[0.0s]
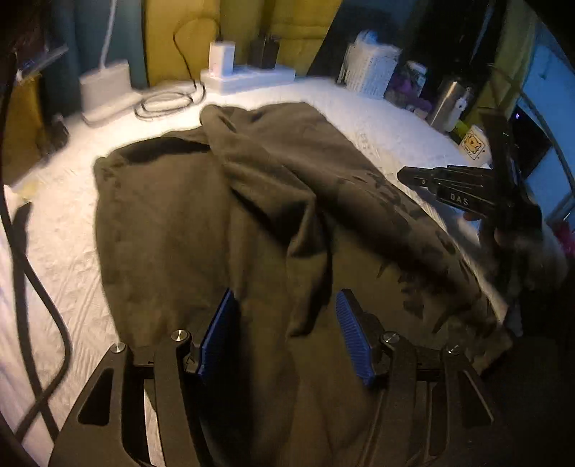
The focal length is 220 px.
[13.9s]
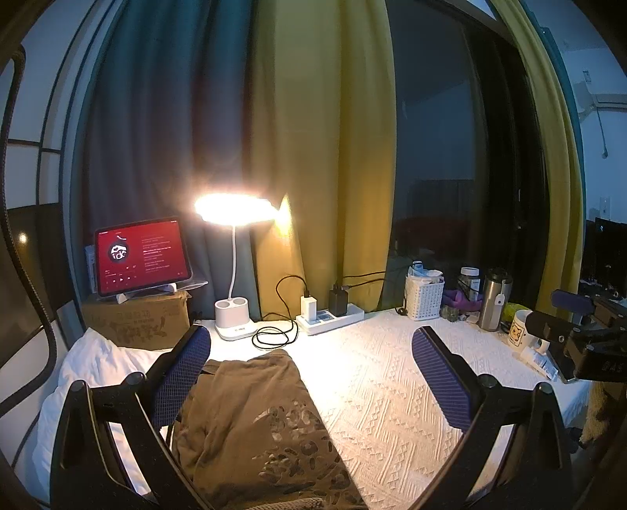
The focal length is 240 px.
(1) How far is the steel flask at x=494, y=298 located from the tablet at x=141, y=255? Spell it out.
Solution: Eighty-nine centimetres.
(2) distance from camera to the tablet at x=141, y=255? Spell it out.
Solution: Forty-six centimetres.
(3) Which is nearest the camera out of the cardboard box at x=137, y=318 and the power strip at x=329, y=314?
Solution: The cardboard box.
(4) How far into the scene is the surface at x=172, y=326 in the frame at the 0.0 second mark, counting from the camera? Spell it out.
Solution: Ten centimetres.
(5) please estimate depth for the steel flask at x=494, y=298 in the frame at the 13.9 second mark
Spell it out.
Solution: Forty-nine centimetres.
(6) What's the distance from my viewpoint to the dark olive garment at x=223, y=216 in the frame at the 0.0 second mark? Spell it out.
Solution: Fifteen centimetres.
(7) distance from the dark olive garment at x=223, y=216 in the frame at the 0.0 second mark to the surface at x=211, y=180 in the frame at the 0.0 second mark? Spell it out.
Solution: Four centimetres.
